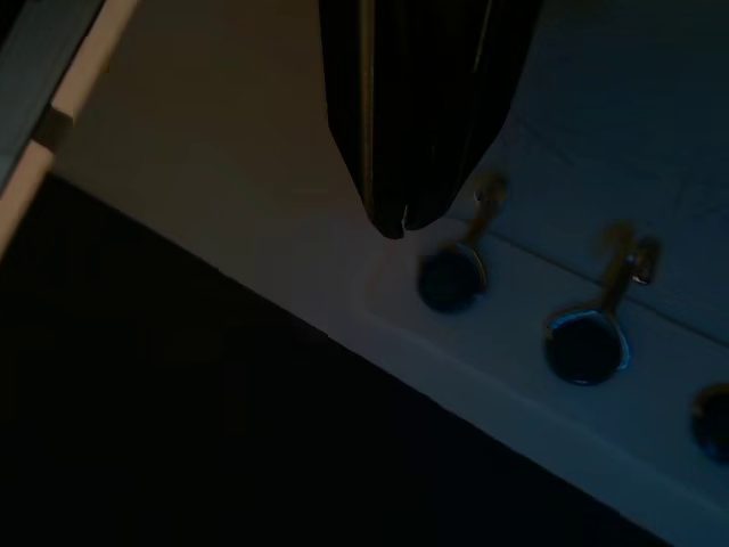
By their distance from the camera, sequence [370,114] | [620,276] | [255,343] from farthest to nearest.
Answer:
[255,343]
[620,276]
[370,114]

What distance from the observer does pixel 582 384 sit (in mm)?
150

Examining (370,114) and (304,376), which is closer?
(370,114)

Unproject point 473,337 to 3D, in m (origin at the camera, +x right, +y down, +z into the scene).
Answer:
(0.040, 0.020, 0.162)

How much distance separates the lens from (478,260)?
15.9cm

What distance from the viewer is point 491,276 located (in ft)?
0.52

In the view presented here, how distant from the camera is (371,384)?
0.17 metres

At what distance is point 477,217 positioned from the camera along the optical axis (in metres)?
0.16

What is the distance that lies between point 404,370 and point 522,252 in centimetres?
6.1

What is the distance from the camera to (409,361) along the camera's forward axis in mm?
171

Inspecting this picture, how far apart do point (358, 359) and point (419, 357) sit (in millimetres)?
25

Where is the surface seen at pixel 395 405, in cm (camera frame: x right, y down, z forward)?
(1.2, 4.7, 17.2)

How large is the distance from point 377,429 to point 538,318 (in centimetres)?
7.2

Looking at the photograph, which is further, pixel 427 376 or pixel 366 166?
pixel 427 376

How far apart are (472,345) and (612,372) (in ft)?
0.15

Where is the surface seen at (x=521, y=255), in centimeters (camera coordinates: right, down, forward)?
(5.5, -0.9, 15.6)

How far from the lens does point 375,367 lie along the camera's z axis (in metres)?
0.18

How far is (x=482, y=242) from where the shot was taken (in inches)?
6.27

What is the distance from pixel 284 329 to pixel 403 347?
51 millimetres

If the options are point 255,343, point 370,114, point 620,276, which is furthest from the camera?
point 255,343

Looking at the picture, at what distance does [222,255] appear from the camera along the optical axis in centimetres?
19.7

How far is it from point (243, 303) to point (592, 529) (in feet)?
0.51

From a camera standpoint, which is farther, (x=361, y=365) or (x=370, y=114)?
(x=361, y=365)
